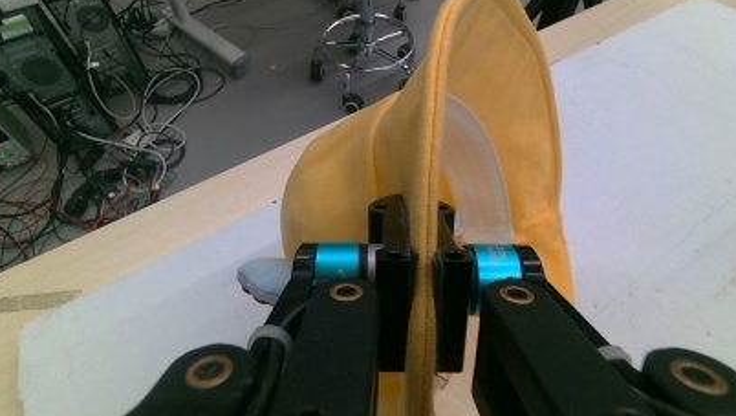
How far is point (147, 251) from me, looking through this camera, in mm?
~325 millimetres.
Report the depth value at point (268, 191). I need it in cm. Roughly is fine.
~36 centimetres.
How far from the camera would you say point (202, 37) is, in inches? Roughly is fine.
~59 inches.
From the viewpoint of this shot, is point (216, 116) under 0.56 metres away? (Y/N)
N.
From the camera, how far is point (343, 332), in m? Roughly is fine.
~0.06 metres.
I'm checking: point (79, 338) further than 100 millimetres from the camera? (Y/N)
Y.
